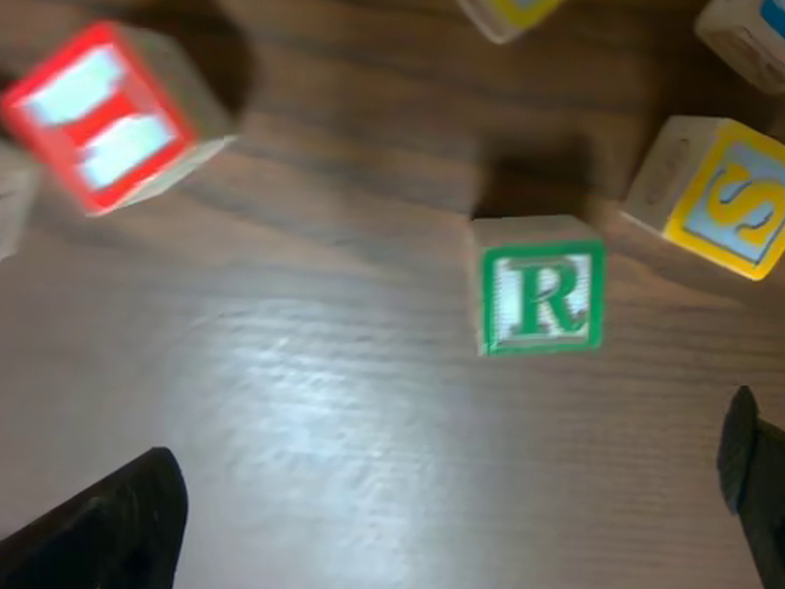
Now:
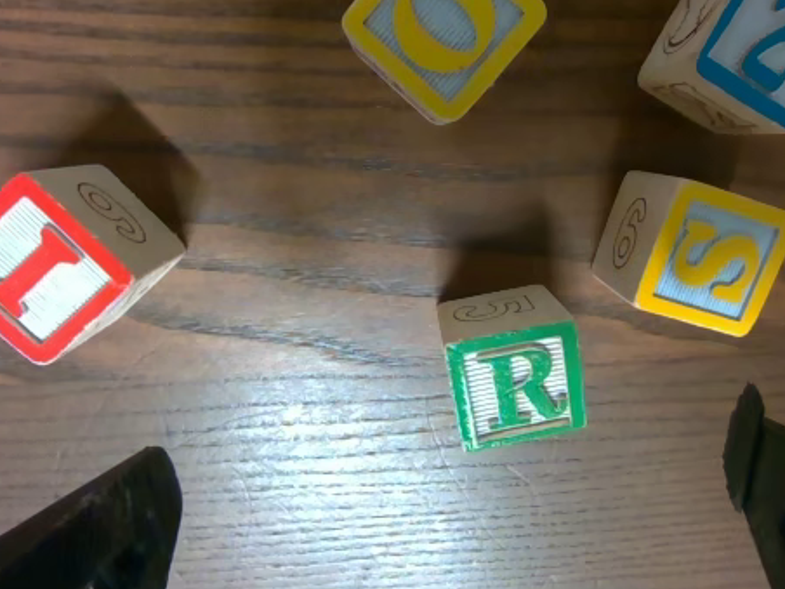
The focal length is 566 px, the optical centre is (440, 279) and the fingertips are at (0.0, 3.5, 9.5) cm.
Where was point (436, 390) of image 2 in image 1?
[454, 305]
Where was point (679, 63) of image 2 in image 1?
[741, 8]
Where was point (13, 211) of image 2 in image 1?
[92, 57]
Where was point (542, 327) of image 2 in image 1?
[574, 243]
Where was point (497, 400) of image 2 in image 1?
[521, 309]
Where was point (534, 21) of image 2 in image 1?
out of view
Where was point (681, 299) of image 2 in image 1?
[707, 236]
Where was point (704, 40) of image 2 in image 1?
out of view
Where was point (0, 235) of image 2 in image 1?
[76, 79]
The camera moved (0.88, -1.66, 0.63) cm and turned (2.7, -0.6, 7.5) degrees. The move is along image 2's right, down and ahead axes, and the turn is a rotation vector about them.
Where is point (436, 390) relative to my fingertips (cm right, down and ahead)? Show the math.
Match in image 1: (454, 305)
Lens distortion: small
Corrected for the turn = (454, 305) rotated by (-2.7, 0.6, -7.5) degrees = (465, 329)
Parallax in y = 329 - 390 = -61 px
Pixels from centre = 329 - 279 = 50 px
Depth = (focal length * move down - pixels from centre * move ahead) / parallax = (566 * (-1.66) - 50 * 0.63) / (-61) = (-939.56 - 31.5) / (-61) = -971.06 / (-61) = 15.9 cm
Right of the camera = (x - centre x) * depth / focal length = (436 - 440) * 15.9 / 566 = -0.1 cm
Down from the camera = (y - centre y) * depth / focal length = (390 - 279) * 15.9 / 566 = 3.1 cm
Offset = (right, down, depth) - fingertips = (-0.1, 3.1, 15.9) - (0.0, 3.5, 9.5) = (-0.1, -0.4, 6.4) cm
Would the fingertips close on that exact spot? no
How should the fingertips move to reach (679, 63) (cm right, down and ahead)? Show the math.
Match in image 1: (741, 8)
Lens distortion: small
Corrected for the turn = (741, 8) rotated by (-2.7, 0.6, -7.5) degrees = (706, 2)
Parallax in y = 2 - 63 = -61 px
Pixels from centre = 2 - 279 = -277 px
Depth = (focal length * move down - pixels from centre * move ahead) / parallax = (566 * (-1.66) - (-277) * 0.63) / (-61) = (-939.56 - (-174.51)) / (-61) = -765.05 / (-61) = 12.5 cm
Right of the camera = (x - centre x) * depth / focal length = (679 - 440) * 12.5 / 566 = 5.3 cm
Down from the camera = (y - centre y) * depth / focal length = (63 - 279) * 12.5 / 566 = -4.8 cm
Offset = (right, down, depth) - fingertips = (5.3, -4.8, 12.5) - (0.0, 3.5, 9.5) = (5.3, -8.3, 3.0) cm
Would the fingertips close on that exact spot? no
